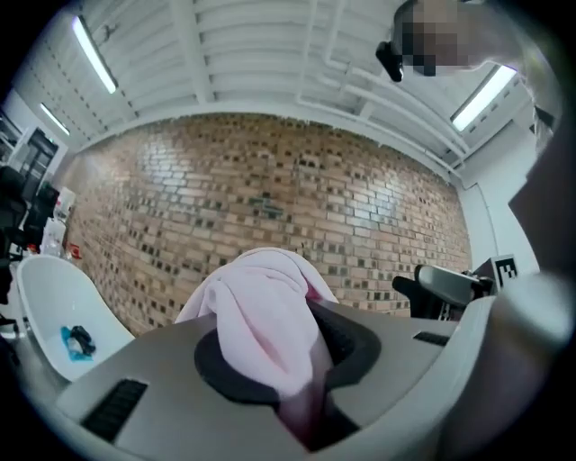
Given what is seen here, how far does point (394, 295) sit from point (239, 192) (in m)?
1.149

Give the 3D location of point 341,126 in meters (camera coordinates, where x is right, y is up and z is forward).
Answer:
(0.524, 0.966, 1.053)

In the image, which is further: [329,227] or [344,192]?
[344,192]

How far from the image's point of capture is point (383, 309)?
2.065ft

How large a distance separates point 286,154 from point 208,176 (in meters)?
0.556

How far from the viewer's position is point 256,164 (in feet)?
2.774

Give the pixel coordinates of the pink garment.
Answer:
(270, 329)

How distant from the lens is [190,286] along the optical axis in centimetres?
60.3

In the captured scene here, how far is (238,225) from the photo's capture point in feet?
2.358

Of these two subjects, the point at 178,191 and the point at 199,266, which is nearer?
the point at 199,266

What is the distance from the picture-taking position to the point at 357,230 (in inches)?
30.06

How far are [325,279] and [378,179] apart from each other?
2.820ft

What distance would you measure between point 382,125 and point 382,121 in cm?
6.3

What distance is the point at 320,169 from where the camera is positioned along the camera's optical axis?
2.863 feet

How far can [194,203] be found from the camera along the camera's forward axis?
73.6 centimetres

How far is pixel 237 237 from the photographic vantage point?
70.0 centimetres

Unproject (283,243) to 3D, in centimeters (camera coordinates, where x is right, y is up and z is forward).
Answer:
(-1.2, -8.0, 70.9)

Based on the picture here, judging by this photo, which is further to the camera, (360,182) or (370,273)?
(360,182)
